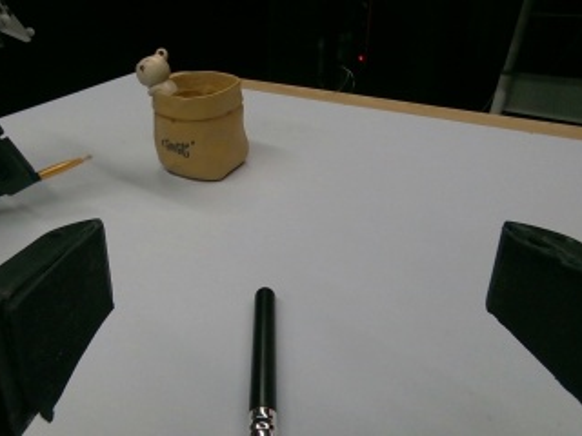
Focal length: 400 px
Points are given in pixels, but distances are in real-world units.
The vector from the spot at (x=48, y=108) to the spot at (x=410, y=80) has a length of 61.3 in.
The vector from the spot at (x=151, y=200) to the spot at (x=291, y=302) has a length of 6.5 in.
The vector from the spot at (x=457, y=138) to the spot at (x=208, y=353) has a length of 12.6 in.
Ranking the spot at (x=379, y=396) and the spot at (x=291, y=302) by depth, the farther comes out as the spot at (x=291, y=302).
